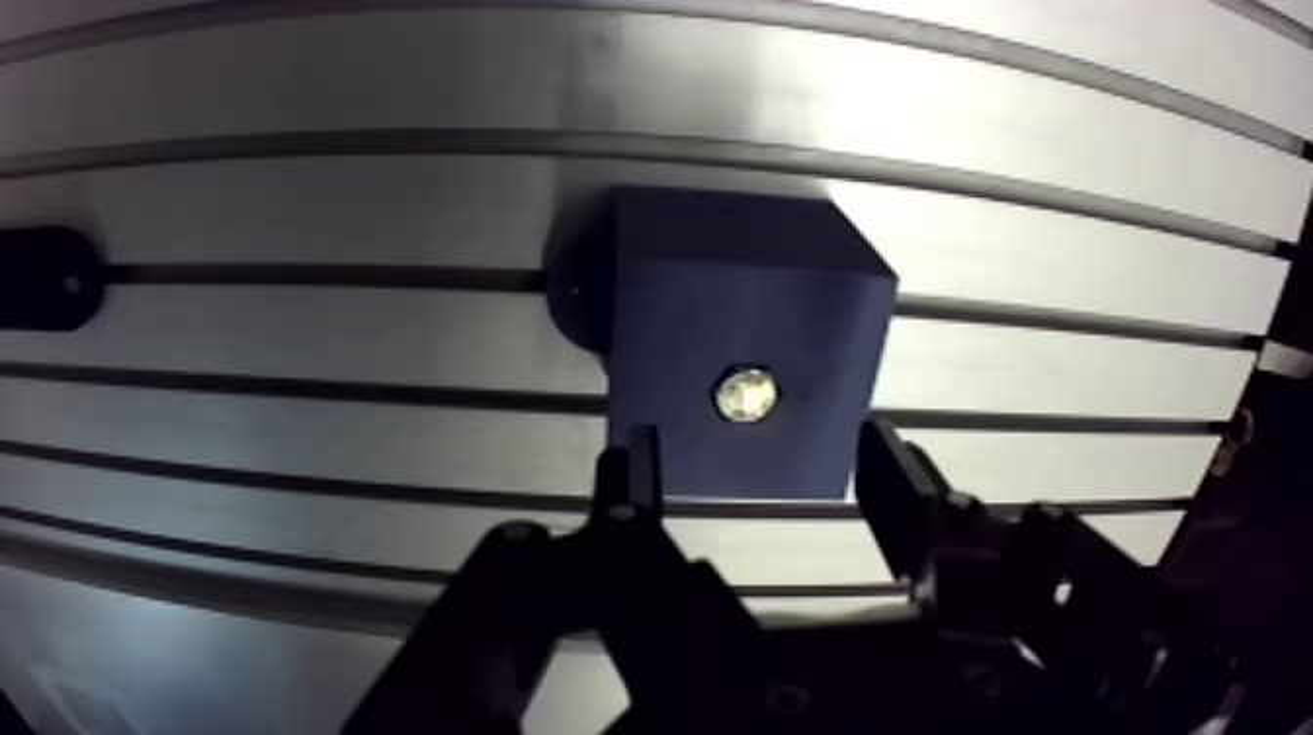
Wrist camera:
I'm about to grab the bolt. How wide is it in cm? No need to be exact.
2
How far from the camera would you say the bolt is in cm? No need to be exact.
20
